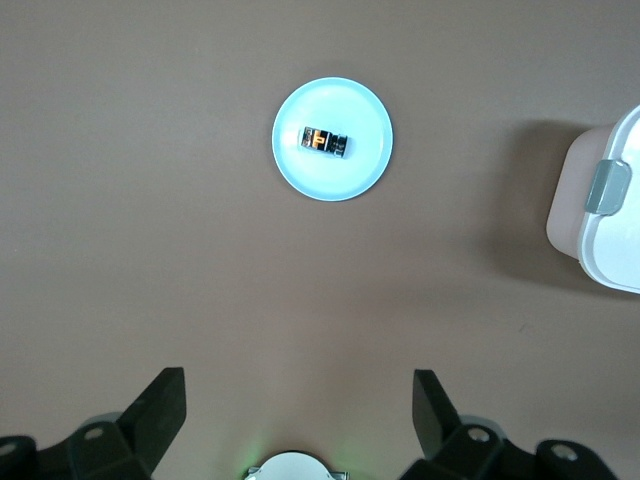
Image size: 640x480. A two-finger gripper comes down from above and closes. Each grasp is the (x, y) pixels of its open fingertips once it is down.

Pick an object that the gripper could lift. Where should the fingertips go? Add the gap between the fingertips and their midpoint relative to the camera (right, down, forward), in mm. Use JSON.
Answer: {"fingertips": [[322, 159], [327, 125]], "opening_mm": 52, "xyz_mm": [3, -158, 606]}

